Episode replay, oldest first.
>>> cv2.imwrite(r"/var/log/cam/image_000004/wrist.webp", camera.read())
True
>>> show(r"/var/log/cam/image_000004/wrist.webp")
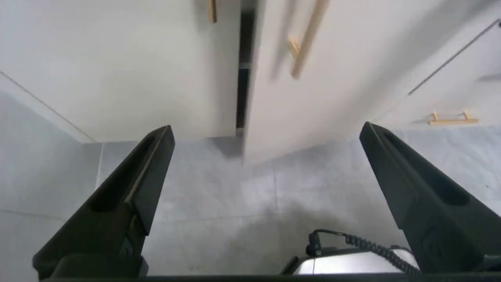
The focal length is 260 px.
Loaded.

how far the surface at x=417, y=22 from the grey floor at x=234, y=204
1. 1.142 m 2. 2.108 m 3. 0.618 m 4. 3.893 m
3
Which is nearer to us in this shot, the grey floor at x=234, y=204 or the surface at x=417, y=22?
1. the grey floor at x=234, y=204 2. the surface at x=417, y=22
2
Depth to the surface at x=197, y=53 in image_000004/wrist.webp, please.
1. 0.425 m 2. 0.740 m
1
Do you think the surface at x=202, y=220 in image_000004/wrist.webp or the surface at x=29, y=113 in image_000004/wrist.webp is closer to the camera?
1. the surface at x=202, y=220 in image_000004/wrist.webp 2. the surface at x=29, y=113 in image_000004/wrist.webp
2
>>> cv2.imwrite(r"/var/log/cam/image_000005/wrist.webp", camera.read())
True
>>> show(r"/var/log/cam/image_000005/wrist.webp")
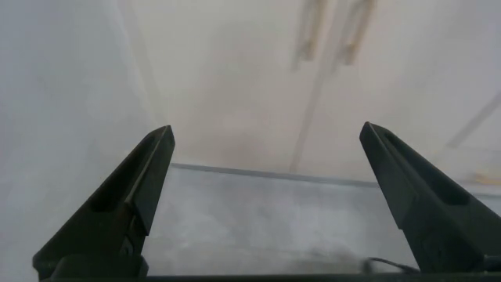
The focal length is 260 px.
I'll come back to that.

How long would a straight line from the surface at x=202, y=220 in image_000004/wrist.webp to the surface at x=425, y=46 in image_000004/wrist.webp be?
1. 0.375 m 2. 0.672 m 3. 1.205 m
2
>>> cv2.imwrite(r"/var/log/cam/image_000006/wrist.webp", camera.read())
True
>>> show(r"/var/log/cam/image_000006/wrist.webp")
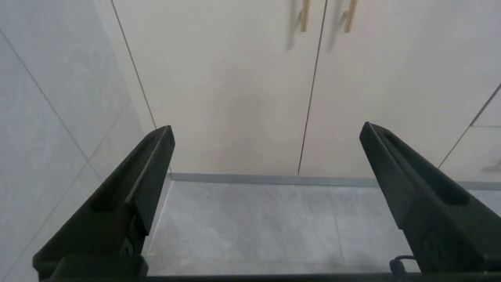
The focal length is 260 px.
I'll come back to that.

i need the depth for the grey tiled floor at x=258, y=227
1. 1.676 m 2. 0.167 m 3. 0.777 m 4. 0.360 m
3
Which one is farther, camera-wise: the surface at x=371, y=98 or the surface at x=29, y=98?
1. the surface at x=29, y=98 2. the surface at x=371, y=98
2
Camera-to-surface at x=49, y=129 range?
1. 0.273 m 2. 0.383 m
2
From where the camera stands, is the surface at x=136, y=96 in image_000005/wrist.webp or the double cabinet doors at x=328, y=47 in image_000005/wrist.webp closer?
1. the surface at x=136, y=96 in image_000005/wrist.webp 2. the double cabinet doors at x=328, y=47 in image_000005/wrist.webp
2
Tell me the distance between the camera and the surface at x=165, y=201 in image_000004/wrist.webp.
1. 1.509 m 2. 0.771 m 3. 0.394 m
2
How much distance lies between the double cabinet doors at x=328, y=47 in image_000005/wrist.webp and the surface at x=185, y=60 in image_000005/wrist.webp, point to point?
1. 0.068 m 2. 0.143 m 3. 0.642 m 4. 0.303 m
4
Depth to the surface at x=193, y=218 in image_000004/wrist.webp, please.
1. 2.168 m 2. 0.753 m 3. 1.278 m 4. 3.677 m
2
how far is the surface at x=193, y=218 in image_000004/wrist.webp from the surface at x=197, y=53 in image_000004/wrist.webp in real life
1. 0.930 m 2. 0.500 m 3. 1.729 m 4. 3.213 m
2
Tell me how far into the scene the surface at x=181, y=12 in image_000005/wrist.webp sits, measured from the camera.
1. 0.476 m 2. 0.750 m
1
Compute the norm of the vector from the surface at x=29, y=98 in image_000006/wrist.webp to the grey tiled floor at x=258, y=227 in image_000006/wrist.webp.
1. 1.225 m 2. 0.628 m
2
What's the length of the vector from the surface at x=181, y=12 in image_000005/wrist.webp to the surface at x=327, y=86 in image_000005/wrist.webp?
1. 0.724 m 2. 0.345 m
2
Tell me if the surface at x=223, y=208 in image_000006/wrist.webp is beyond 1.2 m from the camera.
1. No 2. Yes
1
